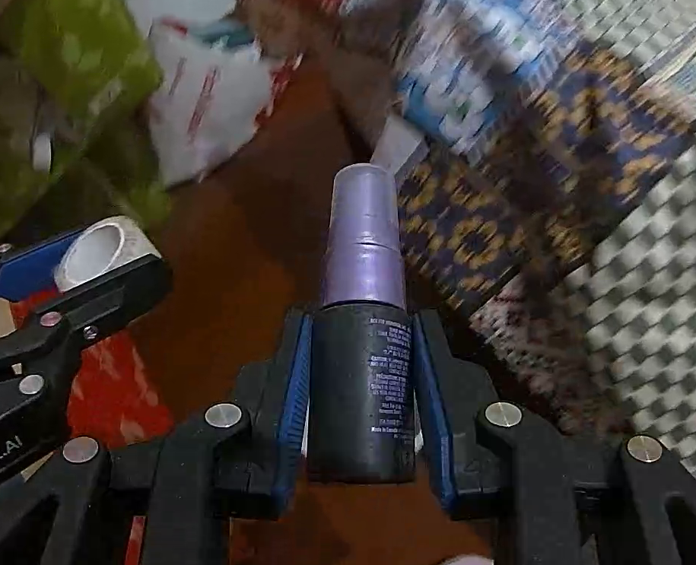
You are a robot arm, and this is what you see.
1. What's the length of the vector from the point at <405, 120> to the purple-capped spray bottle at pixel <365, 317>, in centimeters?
I'd say 25.6 centimeters.
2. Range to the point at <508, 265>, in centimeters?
About 36.7 centimeters from the camera.
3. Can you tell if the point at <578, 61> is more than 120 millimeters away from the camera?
Yes.
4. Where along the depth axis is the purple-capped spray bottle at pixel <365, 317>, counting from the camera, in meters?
0.110 meters from the camera.
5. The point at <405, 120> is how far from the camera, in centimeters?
32.9 centimeters, roughly.
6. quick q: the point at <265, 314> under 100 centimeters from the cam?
Yes.
